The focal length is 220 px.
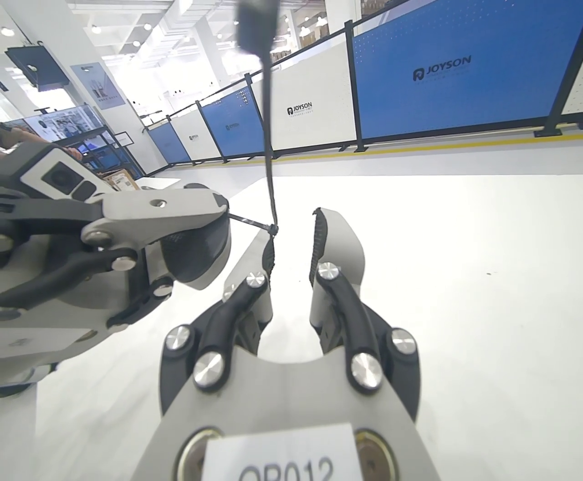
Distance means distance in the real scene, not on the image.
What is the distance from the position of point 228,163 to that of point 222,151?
0.981 ft

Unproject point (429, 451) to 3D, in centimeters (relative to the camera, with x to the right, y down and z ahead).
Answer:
(8.5, 14.1, 12.9)

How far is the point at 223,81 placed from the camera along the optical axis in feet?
17.508

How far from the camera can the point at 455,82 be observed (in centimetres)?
165.2

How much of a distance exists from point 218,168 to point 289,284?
3.719m

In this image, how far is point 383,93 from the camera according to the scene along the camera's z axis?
1.957 meters

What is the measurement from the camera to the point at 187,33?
191.16 inches

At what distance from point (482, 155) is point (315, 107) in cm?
165.7

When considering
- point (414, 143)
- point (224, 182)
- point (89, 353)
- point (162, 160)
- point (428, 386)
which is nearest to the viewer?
point (428, 386)

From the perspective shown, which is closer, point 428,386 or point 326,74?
point 428,386

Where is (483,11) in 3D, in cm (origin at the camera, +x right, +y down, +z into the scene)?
(124.5, -144.9, 135.7)

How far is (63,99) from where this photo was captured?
3.745 meters

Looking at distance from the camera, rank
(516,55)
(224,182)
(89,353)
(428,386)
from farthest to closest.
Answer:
(224,182)
(516,55)
(89,353)
(428,386)

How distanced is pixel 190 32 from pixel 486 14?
241.18 inches

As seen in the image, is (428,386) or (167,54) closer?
(428,386)

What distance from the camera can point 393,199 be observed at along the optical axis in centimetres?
35.8

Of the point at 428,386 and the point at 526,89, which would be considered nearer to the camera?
the point at 428,386

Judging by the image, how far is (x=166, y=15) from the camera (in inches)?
182.28

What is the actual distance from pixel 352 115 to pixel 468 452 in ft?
8.409

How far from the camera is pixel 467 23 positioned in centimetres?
142.9

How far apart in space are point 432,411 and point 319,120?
2.702m

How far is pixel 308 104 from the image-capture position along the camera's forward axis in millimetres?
2381

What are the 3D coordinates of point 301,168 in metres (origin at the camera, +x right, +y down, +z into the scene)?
(0.077, -0.715, 2.404)
